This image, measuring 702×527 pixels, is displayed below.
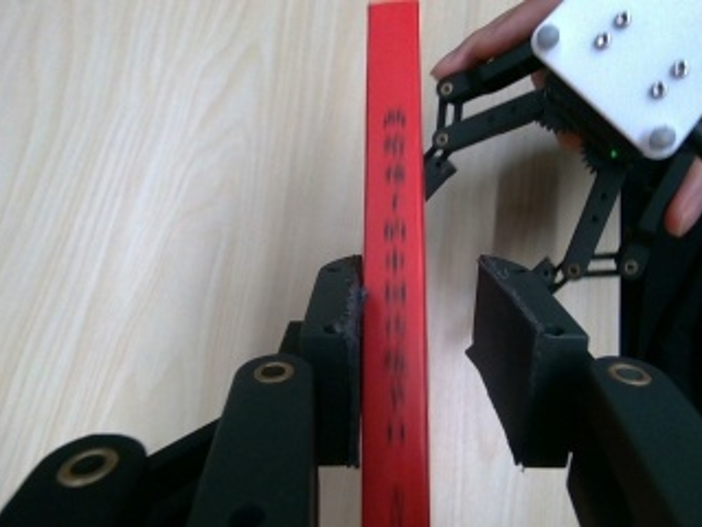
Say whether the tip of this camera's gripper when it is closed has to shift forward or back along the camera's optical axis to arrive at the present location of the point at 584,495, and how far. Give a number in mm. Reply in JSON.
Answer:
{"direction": "back", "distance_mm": 42}

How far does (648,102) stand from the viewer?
13.5 centimetres

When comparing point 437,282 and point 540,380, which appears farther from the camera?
point 437,282

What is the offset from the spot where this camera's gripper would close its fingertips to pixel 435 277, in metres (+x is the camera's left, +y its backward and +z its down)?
(-0.031, -0.151, 0.000)

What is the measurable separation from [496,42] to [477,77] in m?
0.016

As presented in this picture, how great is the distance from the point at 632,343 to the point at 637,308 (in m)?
0.026

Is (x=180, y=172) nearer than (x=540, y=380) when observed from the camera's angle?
No

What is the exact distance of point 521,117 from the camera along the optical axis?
198 millimetres

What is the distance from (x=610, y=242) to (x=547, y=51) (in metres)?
0.162

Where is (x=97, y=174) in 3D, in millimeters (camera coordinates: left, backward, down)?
(145, -282, -51)

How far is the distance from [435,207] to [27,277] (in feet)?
0.745

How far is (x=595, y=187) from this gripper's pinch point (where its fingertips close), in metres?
0.120

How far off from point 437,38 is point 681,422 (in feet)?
0.982

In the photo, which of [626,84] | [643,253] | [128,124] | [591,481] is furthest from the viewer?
[128,124]

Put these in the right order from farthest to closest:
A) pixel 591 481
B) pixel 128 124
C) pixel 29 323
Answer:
pixel 128 124 > pixel 29 323 > pixel 591 481

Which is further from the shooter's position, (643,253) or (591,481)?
(643,253)

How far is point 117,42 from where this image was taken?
305 mm

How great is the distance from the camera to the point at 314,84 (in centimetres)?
29.7

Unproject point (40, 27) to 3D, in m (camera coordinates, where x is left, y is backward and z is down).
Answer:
(0.194, -0.308, -0.148)

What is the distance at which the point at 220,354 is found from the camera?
255 millimetres

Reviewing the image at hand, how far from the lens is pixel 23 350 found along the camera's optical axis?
256mm

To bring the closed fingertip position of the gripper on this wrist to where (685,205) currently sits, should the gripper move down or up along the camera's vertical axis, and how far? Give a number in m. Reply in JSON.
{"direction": "up", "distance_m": 0.030}

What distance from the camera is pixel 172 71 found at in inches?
11.78

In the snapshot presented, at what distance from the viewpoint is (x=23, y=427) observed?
0.246 metres

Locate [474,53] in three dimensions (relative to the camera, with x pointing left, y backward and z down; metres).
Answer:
(-0.053, -0.201, -0.090)

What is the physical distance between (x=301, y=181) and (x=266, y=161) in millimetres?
24

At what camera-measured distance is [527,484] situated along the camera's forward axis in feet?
0.773
